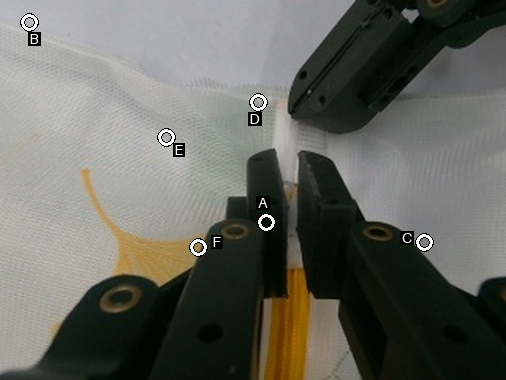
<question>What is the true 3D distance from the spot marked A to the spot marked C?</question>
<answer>6.4 cm.</answer>
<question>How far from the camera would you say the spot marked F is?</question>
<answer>10.5 cm.</answer>
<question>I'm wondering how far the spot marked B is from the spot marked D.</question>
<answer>9.3 cm.</answer>
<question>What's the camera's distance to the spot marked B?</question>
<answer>13.1 cm.</answer>
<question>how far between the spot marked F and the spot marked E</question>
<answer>3.9 cm.</answer>
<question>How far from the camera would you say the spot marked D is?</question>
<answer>12.0 cm.</answer>
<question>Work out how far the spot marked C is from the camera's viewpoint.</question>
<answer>10.8 cm.</answer>
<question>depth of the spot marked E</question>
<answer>11.6 cm.</answer>
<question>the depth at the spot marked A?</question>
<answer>7.3 cm.</answer>
